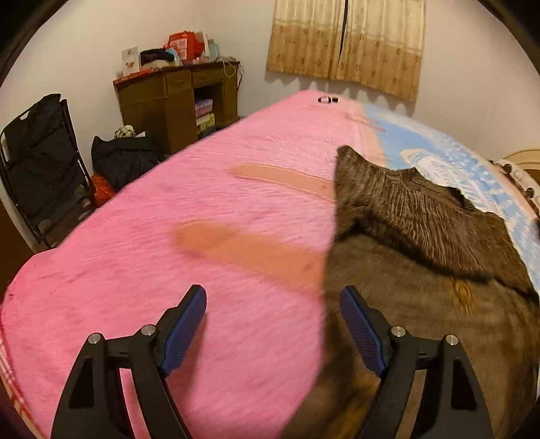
depth check: pixel (253, 235) vs pixel (403, 83), which is farther pixel (403, 83)
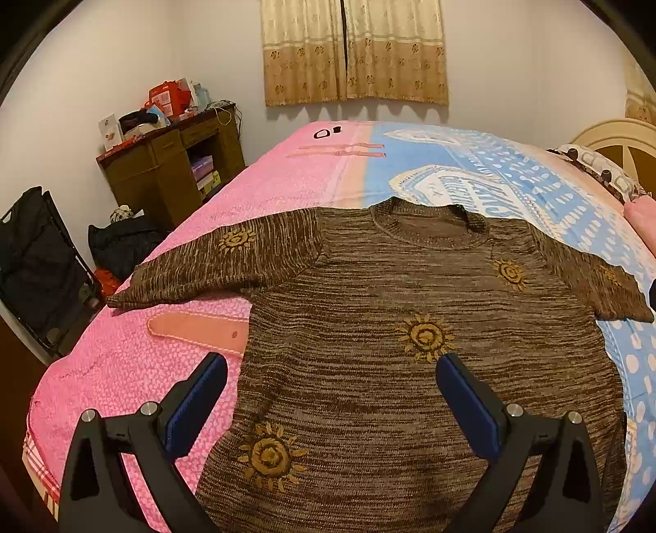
depth check: pixel (296, 243) vs pixel (378, 122), which is farther pixel (378, 122)
